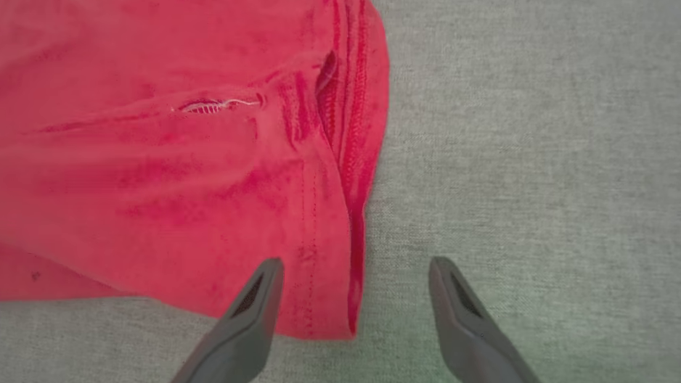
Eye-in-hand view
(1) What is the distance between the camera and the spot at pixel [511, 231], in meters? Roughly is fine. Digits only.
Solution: 0.14
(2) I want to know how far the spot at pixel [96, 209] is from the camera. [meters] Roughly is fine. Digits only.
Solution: 0.16
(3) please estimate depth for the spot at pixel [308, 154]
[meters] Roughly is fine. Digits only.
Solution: 0.15
